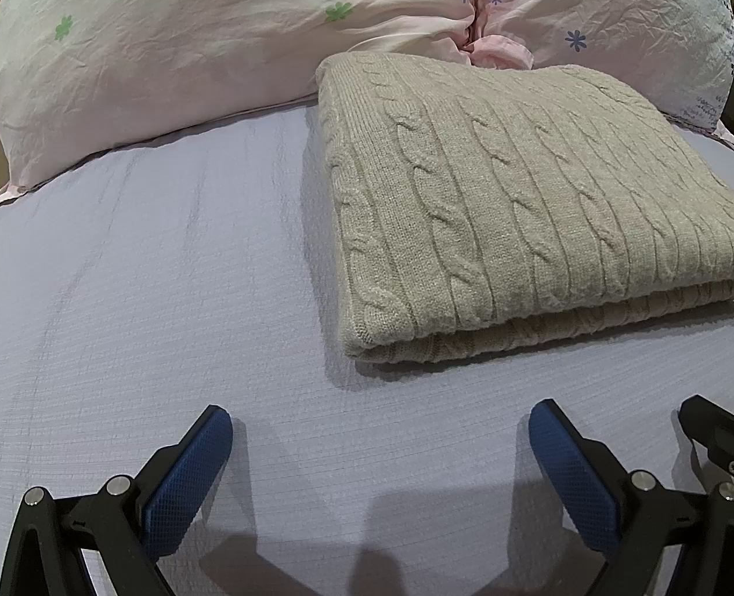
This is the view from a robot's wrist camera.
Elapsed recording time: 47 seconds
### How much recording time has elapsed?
47 seconds of recording time have elapsed.

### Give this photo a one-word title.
Knitwear

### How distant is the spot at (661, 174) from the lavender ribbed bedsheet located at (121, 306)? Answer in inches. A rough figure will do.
10

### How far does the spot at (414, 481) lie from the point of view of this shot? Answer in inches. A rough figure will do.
4

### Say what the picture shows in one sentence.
A folded beige cable-knit item lies on a pale lavender-grey sheet, with black and blue gripper fingers in the foreground.

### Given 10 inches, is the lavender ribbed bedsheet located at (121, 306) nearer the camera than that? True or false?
true

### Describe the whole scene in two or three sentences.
A folded beige cable-knit item rests on a pale lavender-grey sheet. Behind it are pale pink pillows or cushions with small flower prints. Black gripper parts with blue pads reach in from the bottom and right edges, casting shadows on the sheet.

